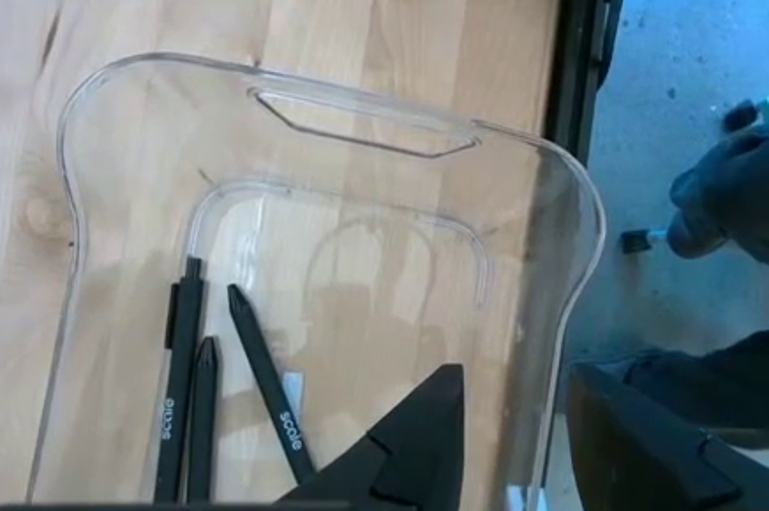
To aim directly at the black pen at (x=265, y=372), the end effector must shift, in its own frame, down.
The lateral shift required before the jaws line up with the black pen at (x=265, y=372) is 10.2cm to the left.
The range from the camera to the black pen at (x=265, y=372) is 26.7cm.
